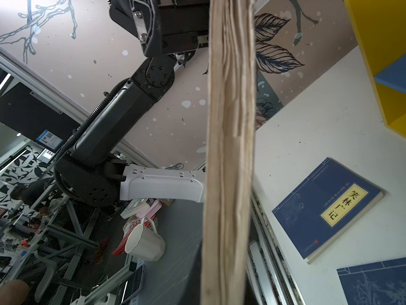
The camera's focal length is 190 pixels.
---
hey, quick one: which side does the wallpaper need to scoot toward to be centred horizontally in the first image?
right
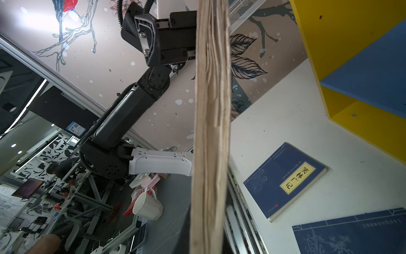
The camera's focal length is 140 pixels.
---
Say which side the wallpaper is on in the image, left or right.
left
